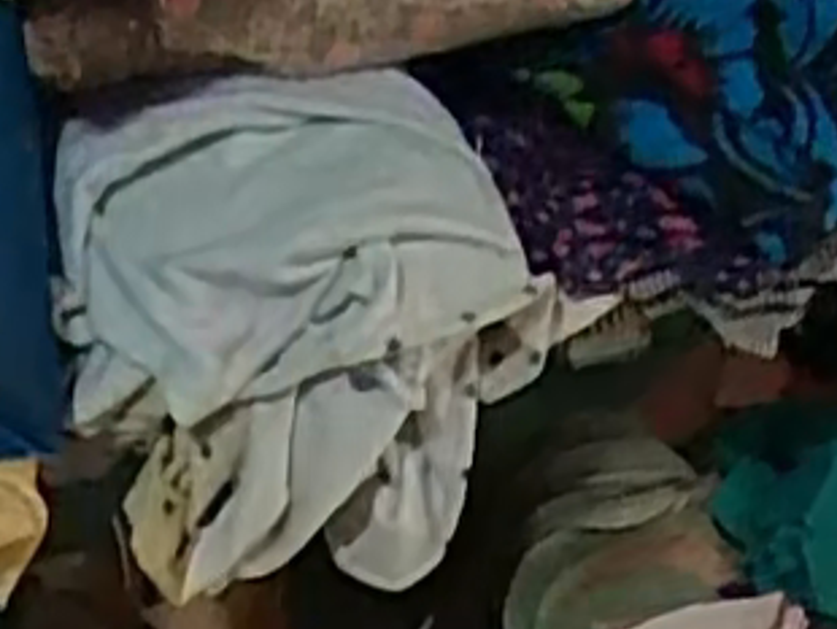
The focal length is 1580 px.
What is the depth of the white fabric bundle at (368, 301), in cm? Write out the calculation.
Endpoints: (54, 305), (612, 305)
Physical size ≈ 23.1 cm
Size in the image = 612 − 54 = 558 px
Depth = focal length × physical size / size in the image = 1580 × 23.1 / 558 = 65.4 cm
